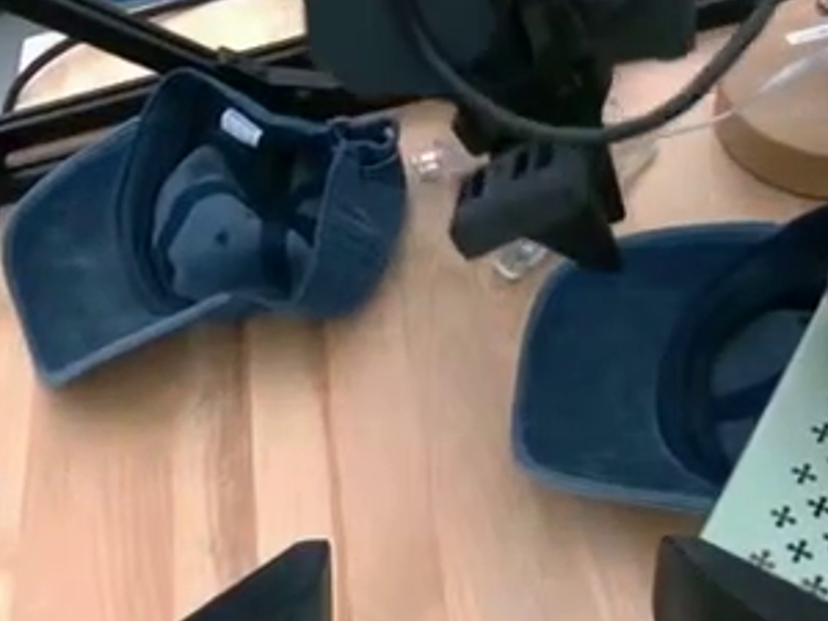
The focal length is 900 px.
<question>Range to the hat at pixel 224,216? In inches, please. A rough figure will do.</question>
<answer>21 in.</answer>
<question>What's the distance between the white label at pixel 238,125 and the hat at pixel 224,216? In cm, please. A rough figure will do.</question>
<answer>Close to 7 cm.</answer>
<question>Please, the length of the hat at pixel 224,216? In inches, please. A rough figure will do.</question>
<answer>Maybe 10 in.</answer>
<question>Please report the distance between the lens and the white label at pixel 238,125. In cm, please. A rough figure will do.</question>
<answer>56 cm.</answer>
